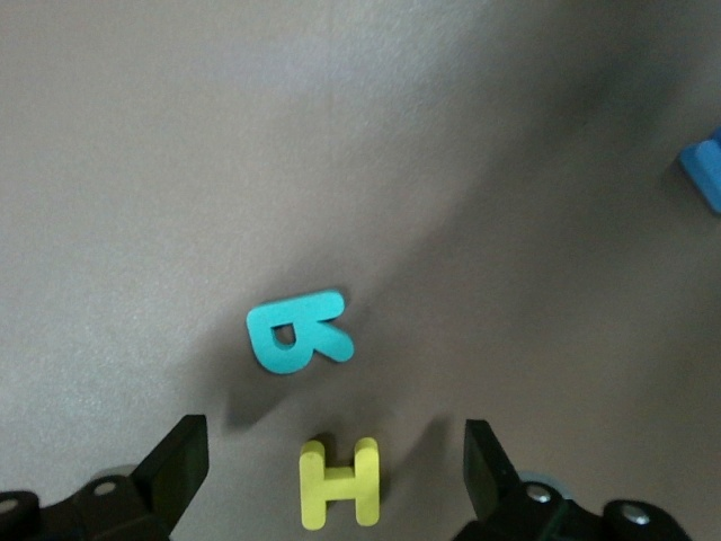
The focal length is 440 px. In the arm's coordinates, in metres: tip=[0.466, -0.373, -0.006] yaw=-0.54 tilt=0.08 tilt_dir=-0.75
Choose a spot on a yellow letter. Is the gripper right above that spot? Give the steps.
Yellow letter: at (323, 484)
Spot straight below the gripper: (336, 439)
Error right in the image ≈ -0.005 m
Error up in the image ≈ -0.013 m
Image right, in the arm's axes = (cos(yaw), sin(yaw)) = (cos(-0.54), sin(-0.54)) = (0.858, -0.514)
Image up, in the arm's axes = (-sin(yaw), cos(yaw)) = (0.514, 0.858)
Move = error right * image right + error up * image up = -0.005 * (0.858, -0.514) + (-0.013) * (0.514, 0.858) = (-0.011, -0.009) m
Goal = tip + move = (0.466, -0.373) + (-0.011, -0.009) = (0.455, -0.382) m
Distance to move = sqrt((-0.011)^2 + (-0.009)^2) = 0.014 m
Lined up (within 0.02 m)? 0.014 < 0.02, so yes
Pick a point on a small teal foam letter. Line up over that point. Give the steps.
Small teal foam letter: at (306, 312)
Spot straight below the gripper: (336, 439)
Error right in the image ≈ -0.008 m
Error up in the image ≈ 0.051 m
Image right, in the arm's axes = (cos(yaw), sin(yaw)) = (cos(-0.54), sin(-0.54)) = (0.858, -0.514)
Image up, in the arm's axes = (-sin(yaw), cos(yaw)) = (0.514, 0.858)
Move = error right * image right + error up * image up = -0.008 * (0.858, -0.514) + 0.051 * (0.514, 0.858) = (0.019, 0.048) m
Goal = tip + move = (0.466, -0.373) + (0.019, 0.048) = (0.485, -0.325) m
Distance to move = sqrt(0.019^2 + 0.048^2) = 0.052 m
Lined up already (within 0.02 m)? 0.052 >= 0.02, so no
